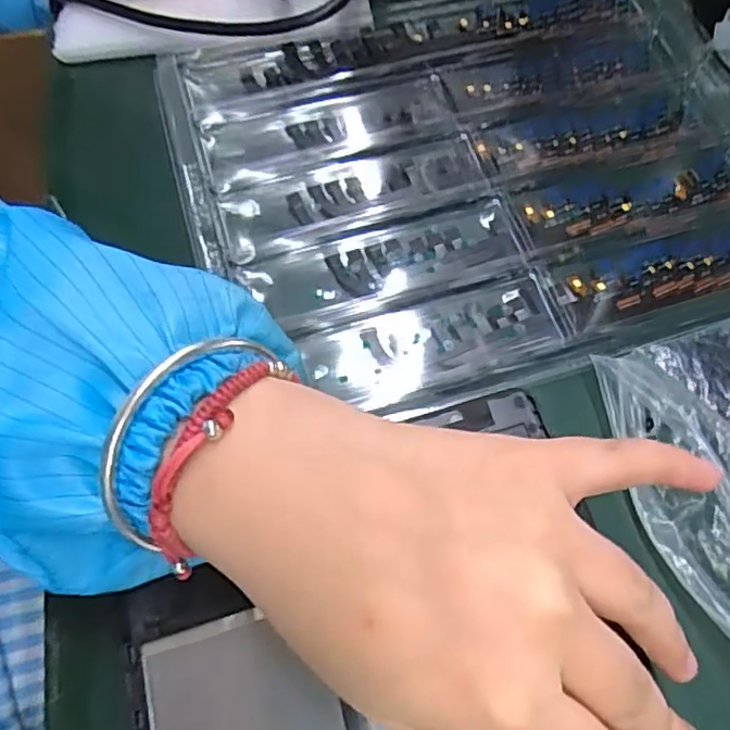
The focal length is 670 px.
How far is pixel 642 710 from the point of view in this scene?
162mm

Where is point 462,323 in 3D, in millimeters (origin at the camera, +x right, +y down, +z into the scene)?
(41, -17, 275)

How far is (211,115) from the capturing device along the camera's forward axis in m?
0.336

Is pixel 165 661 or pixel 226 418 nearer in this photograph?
pixel 226 418

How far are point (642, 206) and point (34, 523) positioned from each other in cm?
27.2

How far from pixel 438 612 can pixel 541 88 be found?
28.6 centimetres

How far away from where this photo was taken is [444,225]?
299 millimetres

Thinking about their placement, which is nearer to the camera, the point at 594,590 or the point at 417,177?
the point at 594,590

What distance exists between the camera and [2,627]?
0.410 meters

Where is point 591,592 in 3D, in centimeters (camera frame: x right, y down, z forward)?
(5.6, 5.6, 16.0)

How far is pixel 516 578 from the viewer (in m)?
0.148

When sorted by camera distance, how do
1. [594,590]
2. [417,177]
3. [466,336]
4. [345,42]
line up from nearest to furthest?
1. [594,590]
2. [466,336]
3. [417,177]
4. [345,42]

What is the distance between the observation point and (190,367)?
0.579 ft

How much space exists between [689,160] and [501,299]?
0.128 metres

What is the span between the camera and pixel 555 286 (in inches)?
11.16

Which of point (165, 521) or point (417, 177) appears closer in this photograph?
point (165, 521)

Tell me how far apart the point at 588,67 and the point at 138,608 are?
1.064 ft

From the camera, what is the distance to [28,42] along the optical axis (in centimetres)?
65.0

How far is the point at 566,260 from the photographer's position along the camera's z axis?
28.6 cm

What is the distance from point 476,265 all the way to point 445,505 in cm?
15.2

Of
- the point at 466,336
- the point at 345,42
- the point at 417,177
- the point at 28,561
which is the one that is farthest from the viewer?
the point at 345,42

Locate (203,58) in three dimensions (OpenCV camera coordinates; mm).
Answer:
(-82, -158, 356)

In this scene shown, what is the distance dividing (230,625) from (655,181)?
0.870 feet
